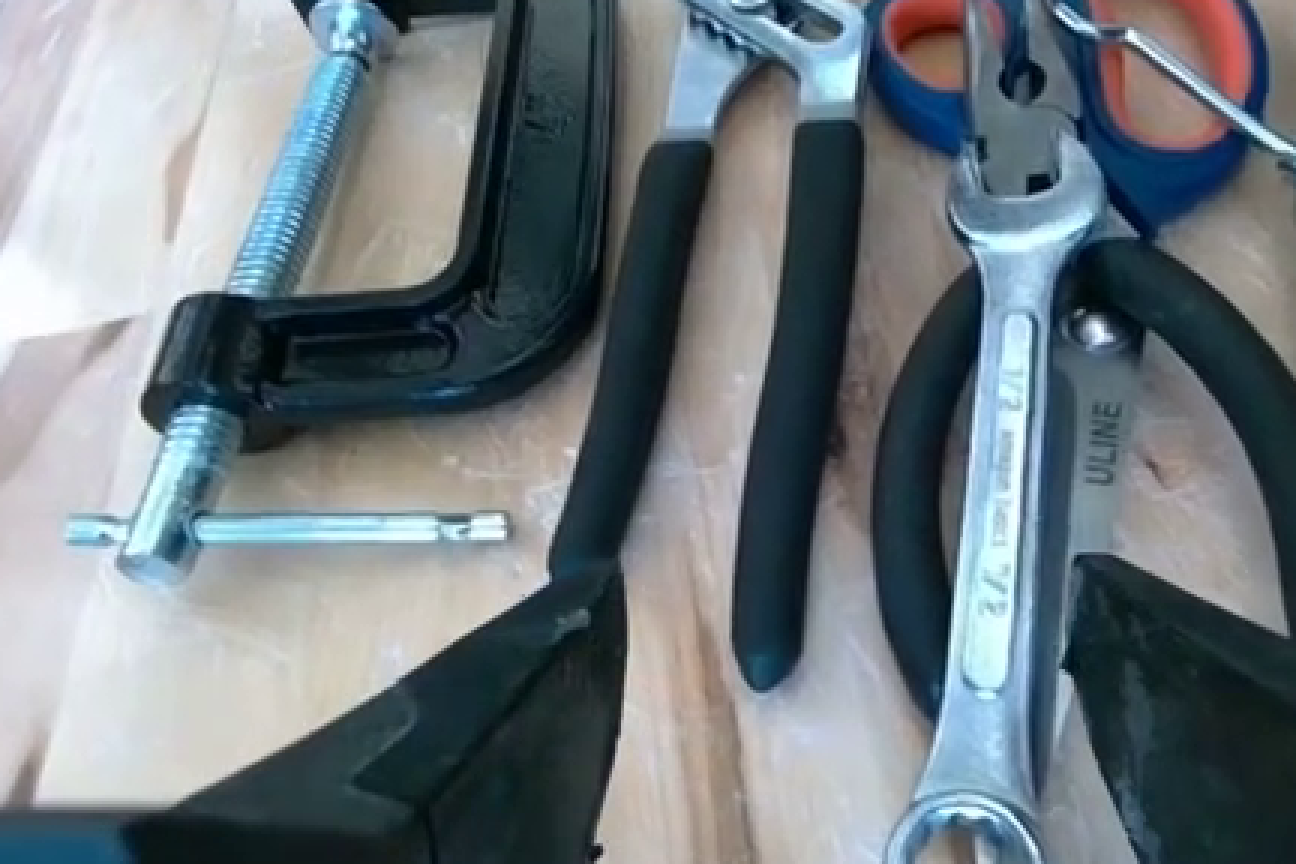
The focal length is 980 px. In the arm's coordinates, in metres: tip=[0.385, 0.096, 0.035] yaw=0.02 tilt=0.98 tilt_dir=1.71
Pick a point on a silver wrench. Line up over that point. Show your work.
Silver wrench: pixel (988, 592)
Where the gripper would land: (883, 726)
Error right in the image ≈ 0.016 m
Error up in the image ≈ 0.013 m
Image right, in the arm's axes = (cos(yaw), sin(yaw)) = (cos(0.02), sin(0.02)) = (1.000, 0.020)
Image up, in the arm's axes = (-sin(yaw), cos(yaw)) = (-0.020, 1.000)
Move = error right × image right + error up × image up = 0.016 × (1.000, 0.020) + 0.013 × (-0.020, 1.000) = (0.016, 0.013) m
Target = tip + move = (0.385, 0.096) + (0.016, 0.013) = (0.401, 0.109) m
Distance to move = √(0.016² + 0.013²) = 0.021 m
Lined up before the move (within 0.02 m)? 0.021 ≥ 0.02, so no
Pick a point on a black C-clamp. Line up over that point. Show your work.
Black C-clamp: pixel (544, 166)
Where the gripper would land: (883, 726)
Error right in the image ≈ -0.062 m
Error up in the image ≈ 0.116 m
Image right, in the arm's axes = (cos(yaw), sin(yaw)) = (cos(0.02), sin(0.02)) = (1.000, 0.020)
Image up, in the arm's axes = (-sin(yaw), cos(yaw)) = (-0.020, 1.000)
Move = error right × image right + error up × image up = -0.062 × (1.000, 0.020) + 0.116 × (-0.020, 1.000) = (-0.064, 0.115) m
Target = tip + move = (0.385, 0.096) + (-0.064, 0.115) = (0.321, 0.211) m
Distance to move = √((-0.064)² + 0.115²) = 0.132 m
Lined up before the move (within 0.02 m)? 0.132 ≥ 0.02, so no
